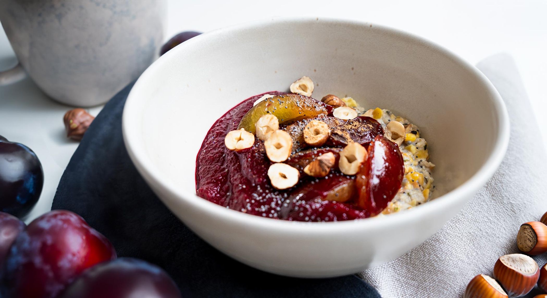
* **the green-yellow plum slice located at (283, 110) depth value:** 0.258 m
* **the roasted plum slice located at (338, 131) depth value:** 0.243 m
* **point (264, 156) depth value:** 0.236 m
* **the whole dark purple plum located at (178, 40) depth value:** 0.339 m
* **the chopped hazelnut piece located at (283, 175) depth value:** 0.226 m
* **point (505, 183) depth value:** 0.268 m
